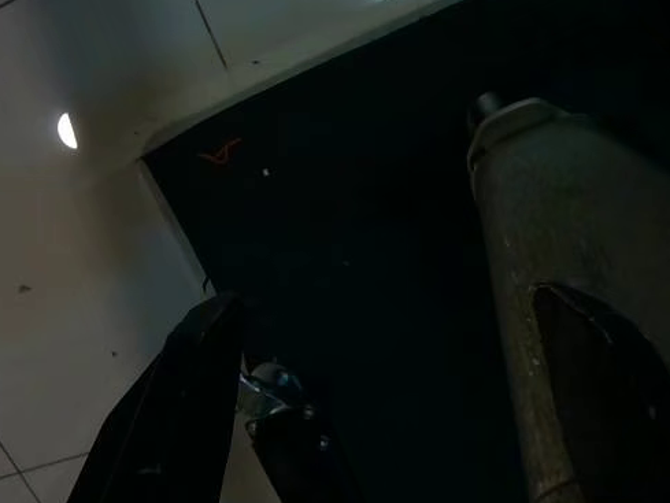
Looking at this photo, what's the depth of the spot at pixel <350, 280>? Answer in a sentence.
In this image, the depth of the spot at pixel <350, 280> is roughly 17 inches.
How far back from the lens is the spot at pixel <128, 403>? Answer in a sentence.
Seen from the camera, the spot at pixel <128, 403> lies at a depth of 3 inches.
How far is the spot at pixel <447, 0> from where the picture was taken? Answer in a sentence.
The depth of the spot at pixel <447, 0> is 14 inches.
